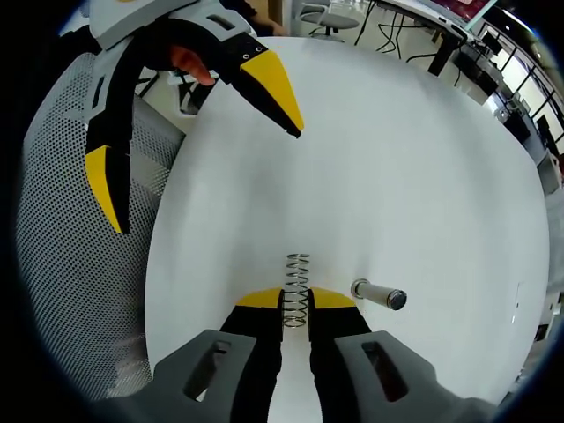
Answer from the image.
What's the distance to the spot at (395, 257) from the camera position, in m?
Around 0.138m.
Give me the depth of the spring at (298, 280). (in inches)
5.3in or so.
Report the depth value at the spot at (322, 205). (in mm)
Depth: 152mm.
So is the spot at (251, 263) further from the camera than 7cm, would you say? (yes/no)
Yes.
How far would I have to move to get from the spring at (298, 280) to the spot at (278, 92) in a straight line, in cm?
The distance is about 12.5cm.
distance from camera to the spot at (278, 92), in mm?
81mm from the camera.
